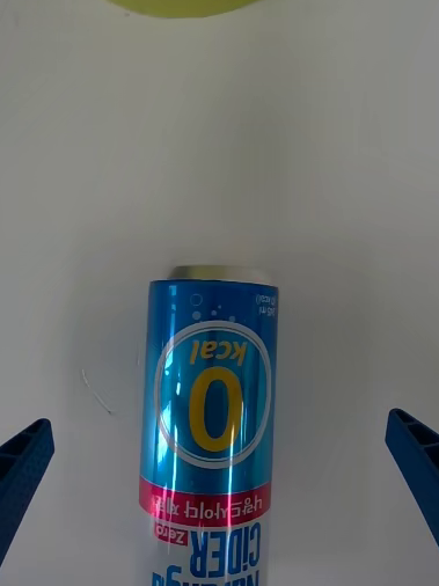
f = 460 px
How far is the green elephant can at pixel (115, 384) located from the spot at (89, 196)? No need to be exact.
Can't see any green elephant can
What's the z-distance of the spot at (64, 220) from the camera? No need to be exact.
Roughly 22 cm
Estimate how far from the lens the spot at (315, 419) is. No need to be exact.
Roughly 21 cm
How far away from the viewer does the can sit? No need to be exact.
Roughly 16 cm
